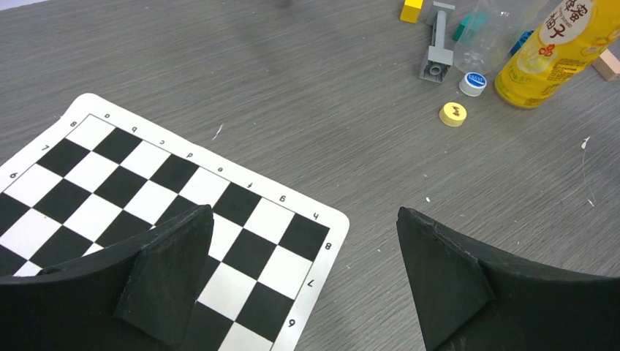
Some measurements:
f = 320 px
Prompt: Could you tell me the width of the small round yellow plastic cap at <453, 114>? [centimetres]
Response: 2.9 centimetres.

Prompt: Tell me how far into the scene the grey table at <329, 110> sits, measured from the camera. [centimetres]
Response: 38.2 centimetres.

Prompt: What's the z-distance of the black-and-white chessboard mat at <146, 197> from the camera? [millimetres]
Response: 307 millimetres.

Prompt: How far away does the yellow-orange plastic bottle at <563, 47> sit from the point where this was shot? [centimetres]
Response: 33.3 centimetres.

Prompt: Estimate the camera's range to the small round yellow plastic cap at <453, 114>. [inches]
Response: 15.0 inches.

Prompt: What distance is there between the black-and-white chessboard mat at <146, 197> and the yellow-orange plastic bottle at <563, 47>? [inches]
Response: 18.1 inches.

